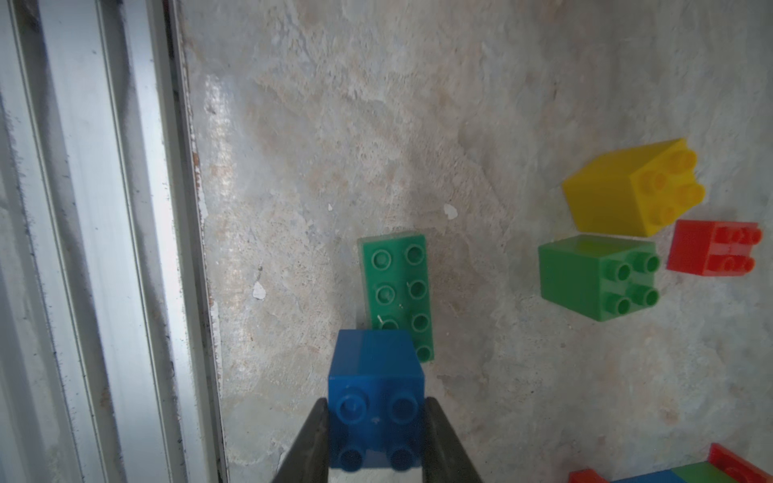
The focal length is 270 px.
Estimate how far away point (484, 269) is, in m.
0.161
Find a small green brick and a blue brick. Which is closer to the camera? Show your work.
Small green brick: at (395, 280), depth ~ 13.1 cm
Blue brick: at (377, 374), depth ~ 8.8 cm
Compare the depths: 8.8 < 13.1
Closer: blue brick
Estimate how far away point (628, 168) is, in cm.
13.1
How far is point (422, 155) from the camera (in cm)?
14.3
